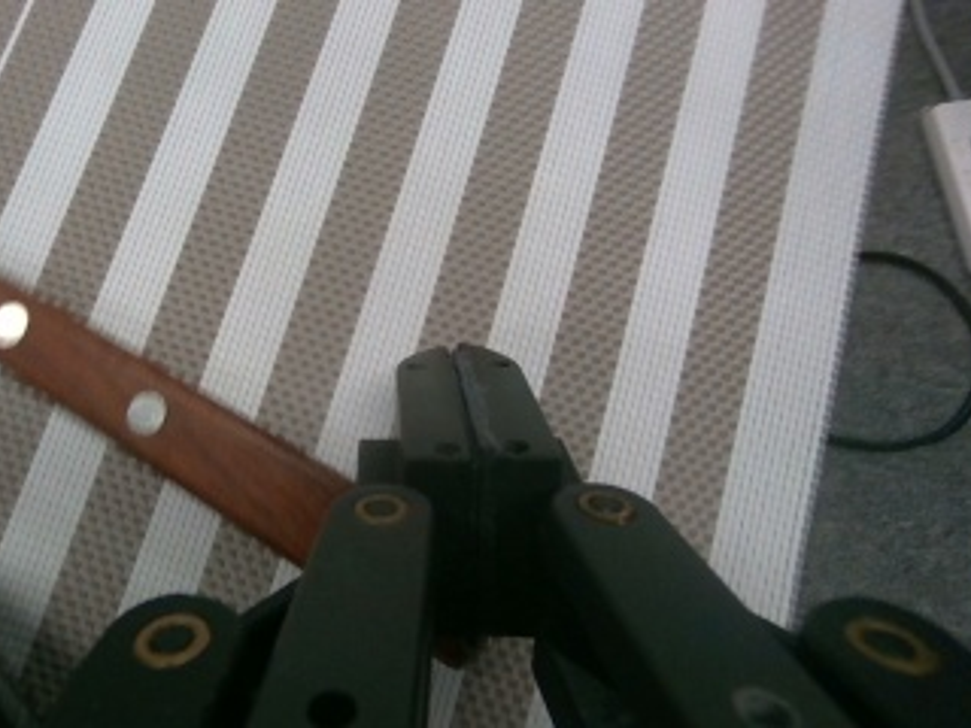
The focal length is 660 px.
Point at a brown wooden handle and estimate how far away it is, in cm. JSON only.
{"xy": [238, 465], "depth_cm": 8.5}
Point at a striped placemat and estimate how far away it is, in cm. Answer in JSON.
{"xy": [314, 186], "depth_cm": 12.0}
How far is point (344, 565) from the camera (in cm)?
5.9
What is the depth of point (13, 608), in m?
0.11
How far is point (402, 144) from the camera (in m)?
0.12
